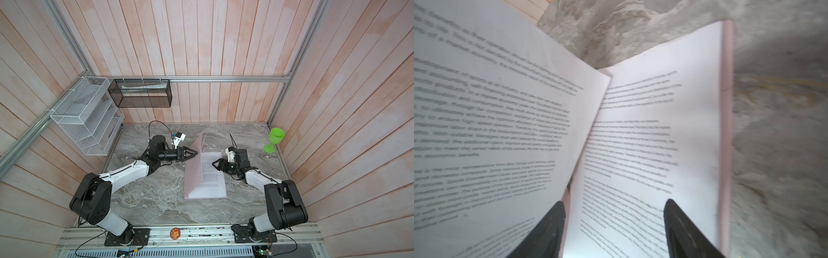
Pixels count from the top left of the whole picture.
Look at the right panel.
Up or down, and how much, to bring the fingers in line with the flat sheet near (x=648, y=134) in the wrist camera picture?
0.9 centimetres up
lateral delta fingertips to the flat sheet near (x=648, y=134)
4.3 centimetres to the right
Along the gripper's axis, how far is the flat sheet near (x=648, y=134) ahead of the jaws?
7.6 centimetres
